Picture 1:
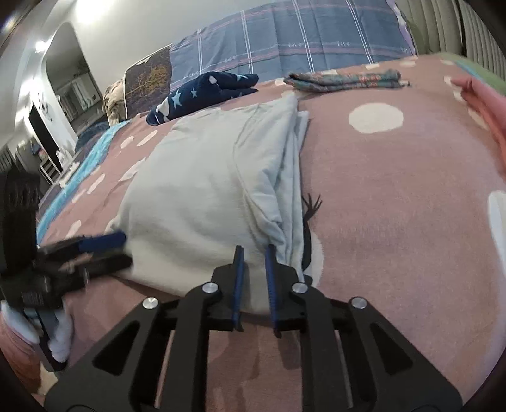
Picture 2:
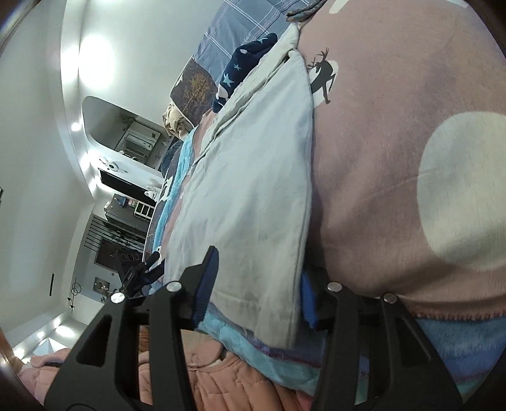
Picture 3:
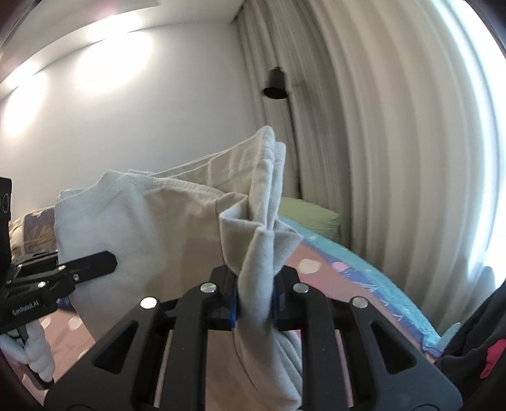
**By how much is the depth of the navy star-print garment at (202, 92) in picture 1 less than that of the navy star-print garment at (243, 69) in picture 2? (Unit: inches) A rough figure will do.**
4

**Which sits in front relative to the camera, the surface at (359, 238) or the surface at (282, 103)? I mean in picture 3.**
surface at (359, 238)

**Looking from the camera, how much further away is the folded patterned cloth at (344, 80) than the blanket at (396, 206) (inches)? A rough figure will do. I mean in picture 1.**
6

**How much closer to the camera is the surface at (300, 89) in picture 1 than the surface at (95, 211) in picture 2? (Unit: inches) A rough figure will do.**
145

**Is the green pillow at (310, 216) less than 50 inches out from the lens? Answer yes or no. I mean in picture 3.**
Yes.

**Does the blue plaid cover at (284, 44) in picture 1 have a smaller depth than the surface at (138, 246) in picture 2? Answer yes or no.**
Yes.

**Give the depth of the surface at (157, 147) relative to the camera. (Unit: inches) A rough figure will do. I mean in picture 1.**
10

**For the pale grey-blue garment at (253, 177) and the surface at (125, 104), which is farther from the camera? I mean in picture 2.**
surface at (125, 104)

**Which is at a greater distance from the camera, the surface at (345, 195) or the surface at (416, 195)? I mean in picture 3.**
surface at (345, 195)

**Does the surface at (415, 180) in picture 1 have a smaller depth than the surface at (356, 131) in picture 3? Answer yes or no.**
Yes.

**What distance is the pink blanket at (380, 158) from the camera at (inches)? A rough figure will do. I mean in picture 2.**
3

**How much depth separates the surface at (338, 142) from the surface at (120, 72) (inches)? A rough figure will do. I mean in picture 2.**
46

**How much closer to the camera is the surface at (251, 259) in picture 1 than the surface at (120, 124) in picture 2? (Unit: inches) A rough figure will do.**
125

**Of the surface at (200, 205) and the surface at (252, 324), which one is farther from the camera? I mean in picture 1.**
surface at (200, 205)

